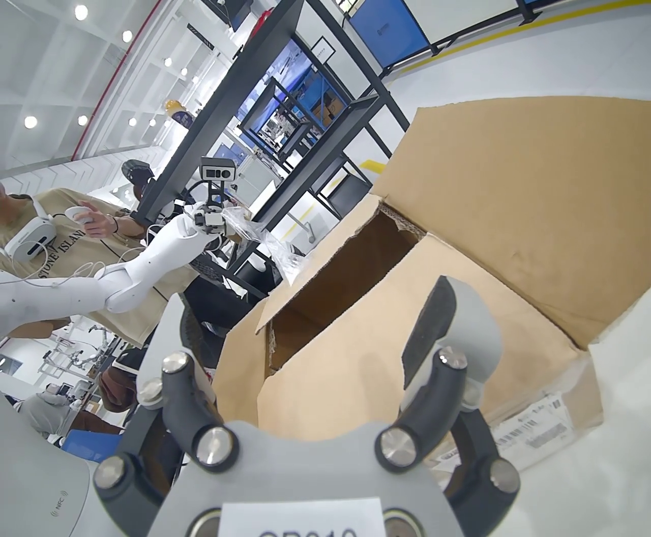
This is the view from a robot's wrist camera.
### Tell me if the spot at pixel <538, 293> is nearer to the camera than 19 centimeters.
yes

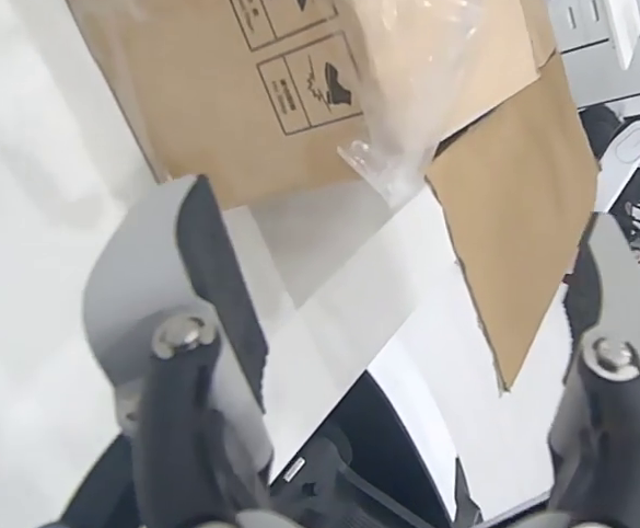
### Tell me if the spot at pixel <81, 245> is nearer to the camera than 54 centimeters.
yes

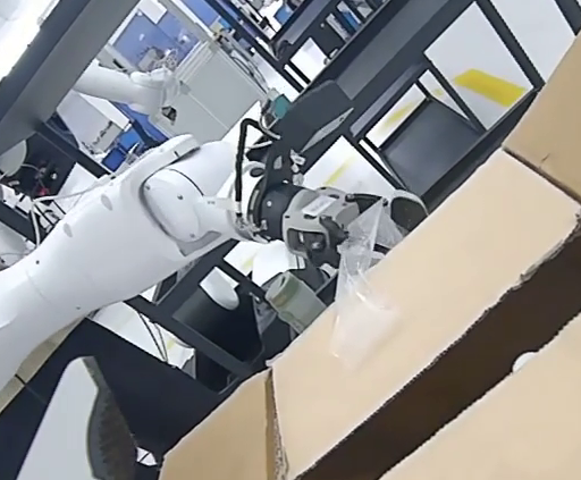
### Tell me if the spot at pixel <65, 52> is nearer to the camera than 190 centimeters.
yes

